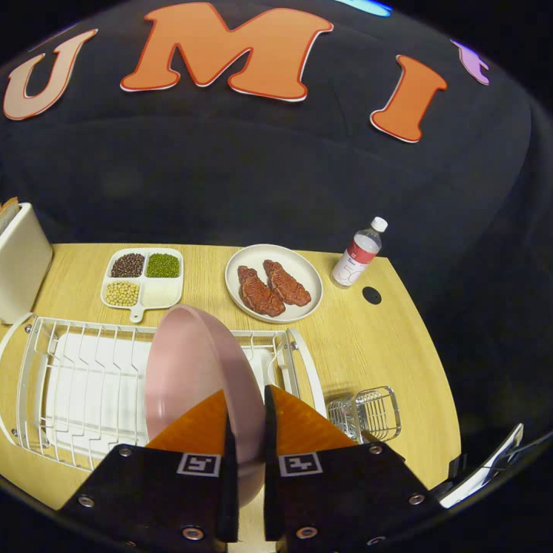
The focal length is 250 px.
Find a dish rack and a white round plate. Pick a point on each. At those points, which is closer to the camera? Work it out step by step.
Dish rack: pixel (83, 369), depth ≈ 29.6 cm
White round plate: pixel (250, 256), depth ≈ 52.2 cm
Comparison: 29.6 < 52.2
Answer: dish rack
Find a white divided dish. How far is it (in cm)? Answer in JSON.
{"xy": [161, 290], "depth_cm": 42.3}
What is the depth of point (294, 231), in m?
0.61
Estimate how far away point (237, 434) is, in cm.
8.7
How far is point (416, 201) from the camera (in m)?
0.53
